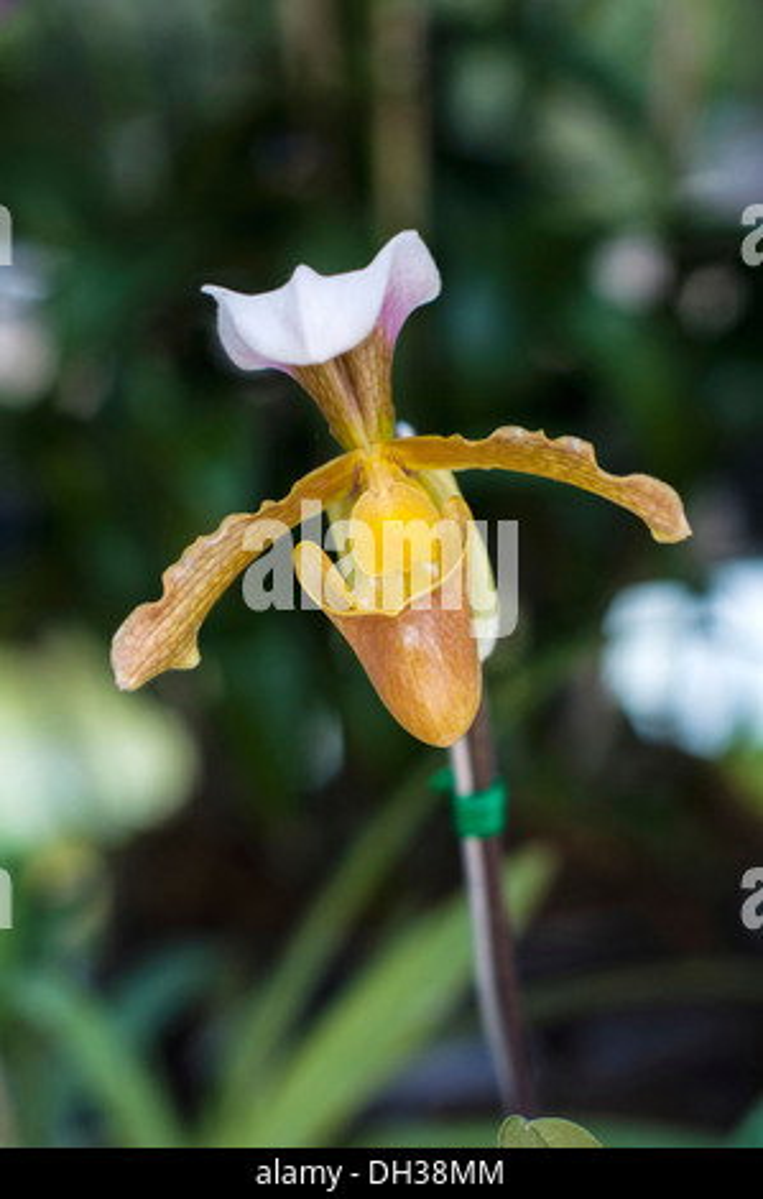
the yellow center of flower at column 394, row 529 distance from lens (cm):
28.5
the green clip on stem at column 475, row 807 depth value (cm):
27.7
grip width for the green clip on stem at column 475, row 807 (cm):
1.1
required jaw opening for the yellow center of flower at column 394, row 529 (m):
0.015
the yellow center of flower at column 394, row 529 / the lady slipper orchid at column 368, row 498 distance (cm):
0.7
